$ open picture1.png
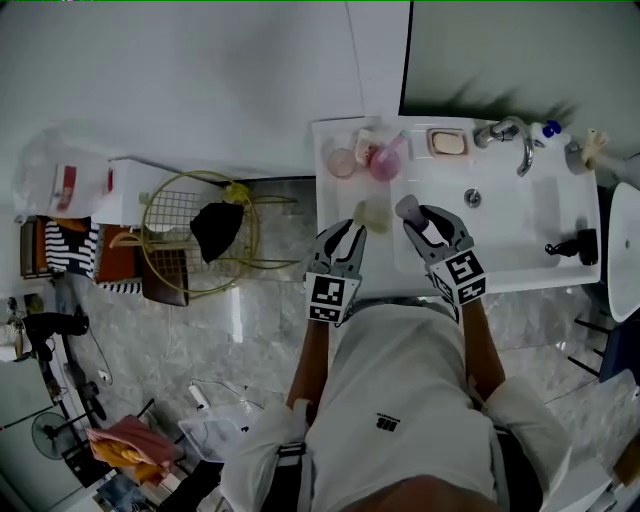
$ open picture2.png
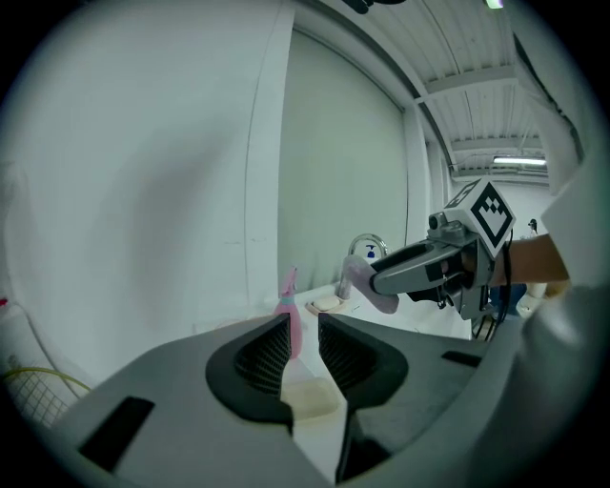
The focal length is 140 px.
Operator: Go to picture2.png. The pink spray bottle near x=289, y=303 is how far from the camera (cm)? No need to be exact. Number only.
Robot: 29
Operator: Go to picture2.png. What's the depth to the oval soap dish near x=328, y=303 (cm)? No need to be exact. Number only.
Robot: 47
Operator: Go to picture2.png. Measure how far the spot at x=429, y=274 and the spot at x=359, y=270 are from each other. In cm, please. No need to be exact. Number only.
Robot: 7
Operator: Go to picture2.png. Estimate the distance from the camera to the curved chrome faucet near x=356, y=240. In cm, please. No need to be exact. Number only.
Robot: 51
